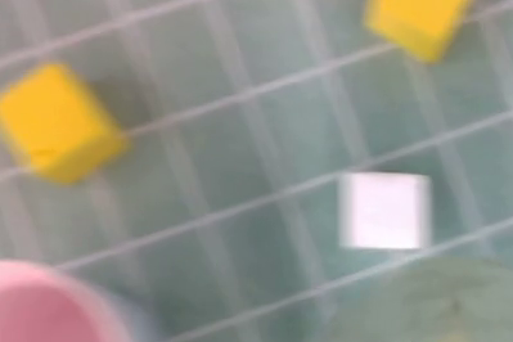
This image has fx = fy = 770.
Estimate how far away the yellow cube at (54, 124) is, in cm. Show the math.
Physical size ≈ 4.9 cm
Endpoints: (22, 78), (88, 171)
Size in pixels = √((88 - 22)² + (171 - 78)²) = 114 px
Distance = focal length × physical size / size in pixels = 770 × 4.9 / 114 = 33.1 cm
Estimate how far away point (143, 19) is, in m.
0.38
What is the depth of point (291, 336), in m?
0.38
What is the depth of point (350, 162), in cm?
38.5
